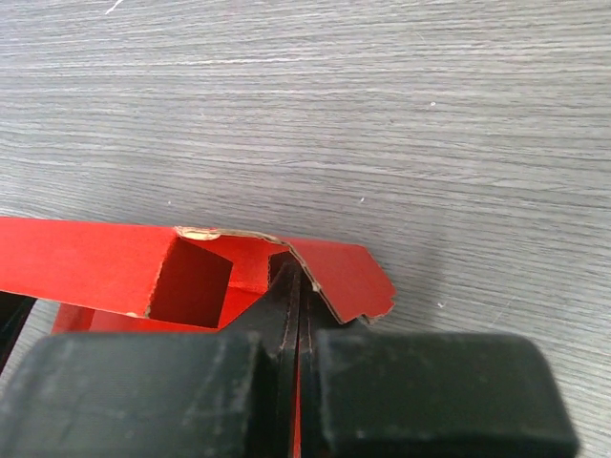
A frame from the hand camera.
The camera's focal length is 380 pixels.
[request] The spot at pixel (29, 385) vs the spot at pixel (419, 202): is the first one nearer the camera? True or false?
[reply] true
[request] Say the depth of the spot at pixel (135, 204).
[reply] Approximately 21.1cm.
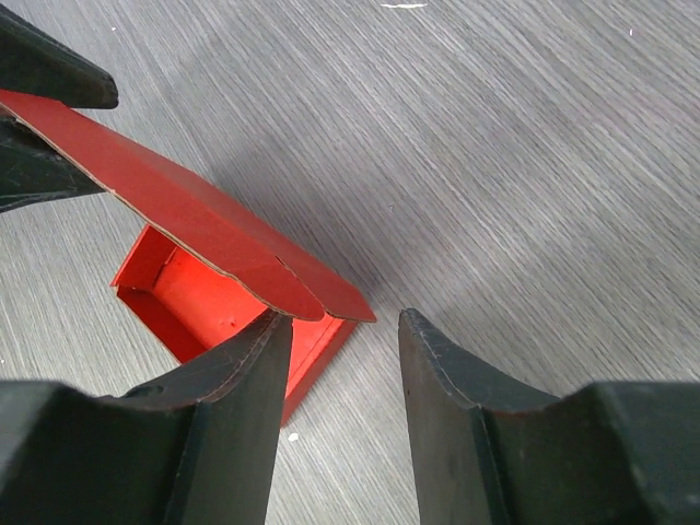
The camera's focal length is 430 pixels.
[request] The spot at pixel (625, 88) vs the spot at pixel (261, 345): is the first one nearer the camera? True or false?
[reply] false
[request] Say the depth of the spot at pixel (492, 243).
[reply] Approximately 20.1cm.
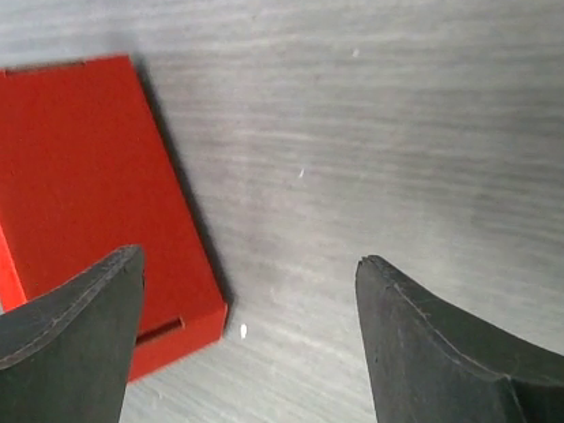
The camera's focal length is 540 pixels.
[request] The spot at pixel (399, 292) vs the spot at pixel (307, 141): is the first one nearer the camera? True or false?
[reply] true
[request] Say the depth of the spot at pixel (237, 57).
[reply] Approximately 21.3cm.
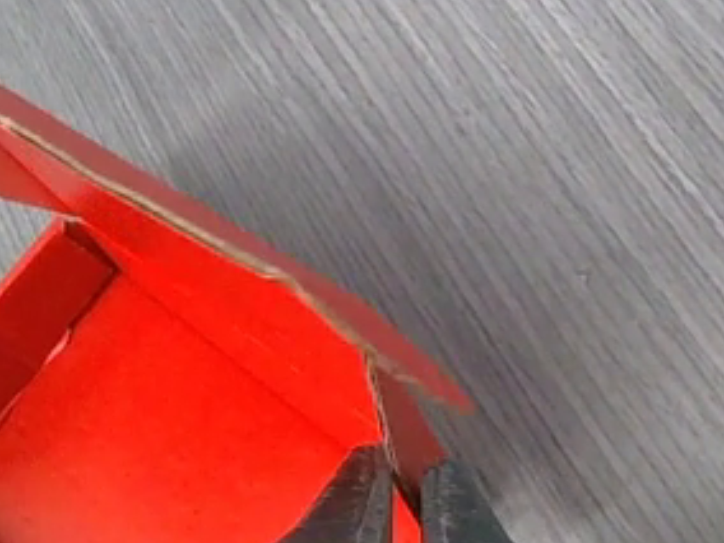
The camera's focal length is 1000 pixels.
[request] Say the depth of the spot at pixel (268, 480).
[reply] Approximately 23.2cm.
